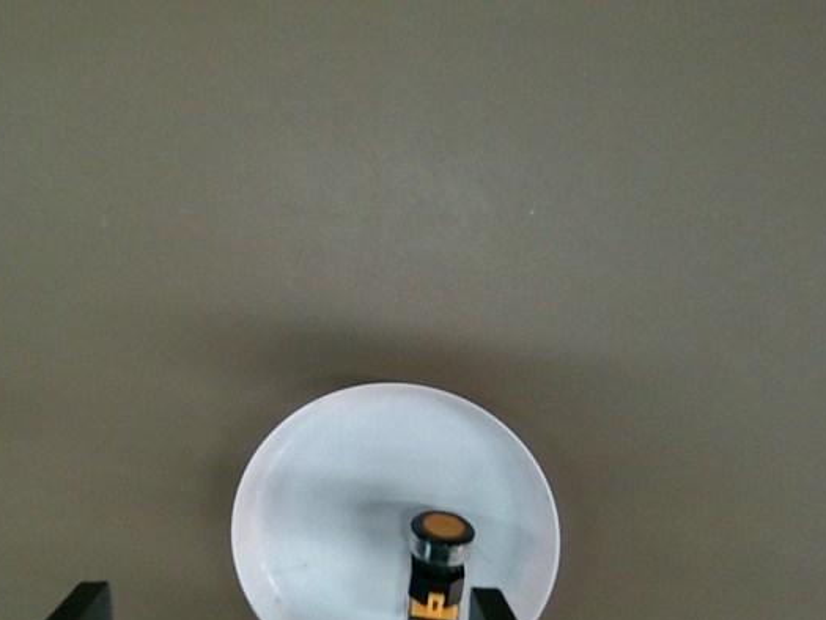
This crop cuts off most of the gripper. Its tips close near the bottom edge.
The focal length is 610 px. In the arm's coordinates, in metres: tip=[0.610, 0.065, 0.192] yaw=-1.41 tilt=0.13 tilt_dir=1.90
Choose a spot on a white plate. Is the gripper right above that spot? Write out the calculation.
White plate: at (337, 480)
Spot straight below the gripper: (355, 439)
Gap right in the picture: about -0.011 m
Gap up in the picture: about -0.026 m
Picture right, in the arm's axes = (cos(yaw), sin(yaw)) = (cos(-1.41), sin(-1.41)) = (0.160, -0.987)
Picture up, in the arm's axes = (-sin(yaw), cos(yaw)) = (0.987, 0.160)
Move = gap right * picture right + gap up * picture up = -0.011 * (0.160, -0.987) + (-0.026) * (0.987, 0.160) = (-0.027, 0.007) m
Goal = tip + move = (0.610, 0.065) + (-0.027, 0.007) = (0.583, 0.072) m
Distance to move = sqrt((-0.027)^2 + 0.007^2) = 0.028 m
Lined up (within 0.02 m)? 0.028 >= 0.02, so no
